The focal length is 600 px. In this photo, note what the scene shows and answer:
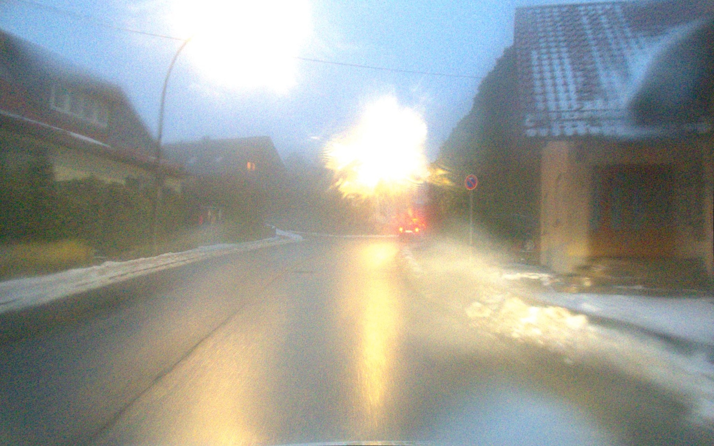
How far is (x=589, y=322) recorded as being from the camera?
772 centimetres

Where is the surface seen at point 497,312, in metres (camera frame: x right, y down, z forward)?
(2.06, 1.37, 9.21)

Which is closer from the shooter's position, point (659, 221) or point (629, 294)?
point (629, 294)

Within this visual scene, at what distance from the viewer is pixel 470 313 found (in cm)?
946

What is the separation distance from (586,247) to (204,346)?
9.42 metres

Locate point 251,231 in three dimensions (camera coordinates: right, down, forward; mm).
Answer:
(-6266, 672, 33872)

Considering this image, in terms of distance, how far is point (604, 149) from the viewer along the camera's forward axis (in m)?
13.5

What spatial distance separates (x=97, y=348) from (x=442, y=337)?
432 centimetres

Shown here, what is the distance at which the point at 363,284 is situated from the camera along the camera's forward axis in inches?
563

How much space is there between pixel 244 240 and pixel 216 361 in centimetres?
2667

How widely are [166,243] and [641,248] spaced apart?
1593 centimetres

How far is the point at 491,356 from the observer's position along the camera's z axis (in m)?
7.16

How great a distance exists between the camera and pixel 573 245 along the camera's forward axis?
532 inches

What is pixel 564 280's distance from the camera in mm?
13506

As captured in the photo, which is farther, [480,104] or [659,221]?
[480,104]

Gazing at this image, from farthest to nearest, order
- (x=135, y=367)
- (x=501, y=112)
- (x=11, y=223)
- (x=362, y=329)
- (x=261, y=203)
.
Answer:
(x=261, y=203) → (x=501, y=112) → (x=11, y=223) → (x=362, y=329) → (x=135, y=367)

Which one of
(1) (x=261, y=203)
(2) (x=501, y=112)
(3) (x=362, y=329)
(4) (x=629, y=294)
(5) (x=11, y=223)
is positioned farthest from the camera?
(1) (x=261, y=203)

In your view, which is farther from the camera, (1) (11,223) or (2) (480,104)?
(2) (480,104)

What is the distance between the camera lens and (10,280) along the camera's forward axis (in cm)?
1225

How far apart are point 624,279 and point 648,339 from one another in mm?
5179

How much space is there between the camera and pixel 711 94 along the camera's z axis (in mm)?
11861

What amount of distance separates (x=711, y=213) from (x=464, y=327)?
254 inches

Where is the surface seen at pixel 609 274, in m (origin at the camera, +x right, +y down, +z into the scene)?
(5.03, 1.07, 12.26)
